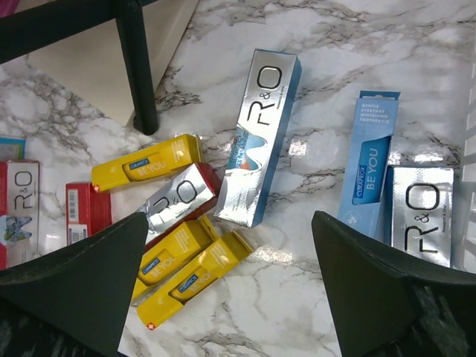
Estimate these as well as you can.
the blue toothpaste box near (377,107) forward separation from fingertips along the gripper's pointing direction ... 15 cm
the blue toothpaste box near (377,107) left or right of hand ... Right
